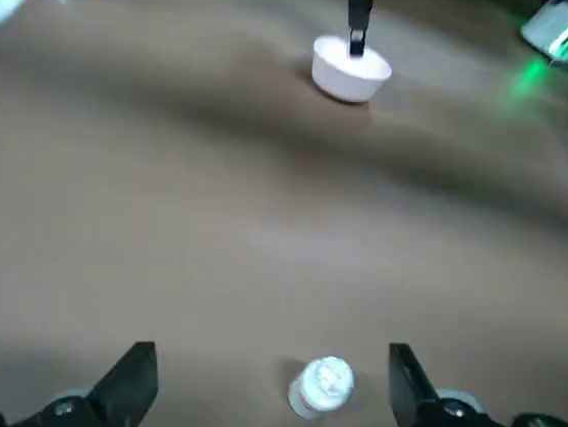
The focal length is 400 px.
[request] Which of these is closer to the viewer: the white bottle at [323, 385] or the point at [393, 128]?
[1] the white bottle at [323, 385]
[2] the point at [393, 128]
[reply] 1
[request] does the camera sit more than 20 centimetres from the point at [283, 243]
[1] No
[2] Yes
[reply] 2
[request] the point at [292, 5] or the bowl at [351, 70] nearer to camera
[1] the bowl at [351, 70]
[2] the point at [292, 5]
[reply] 1
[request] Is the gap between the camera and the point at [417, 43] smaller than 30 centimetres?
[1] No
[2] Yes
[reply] 1
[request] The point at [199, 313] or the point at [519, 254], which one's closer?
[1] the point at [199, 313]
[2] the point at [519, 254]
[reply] 1
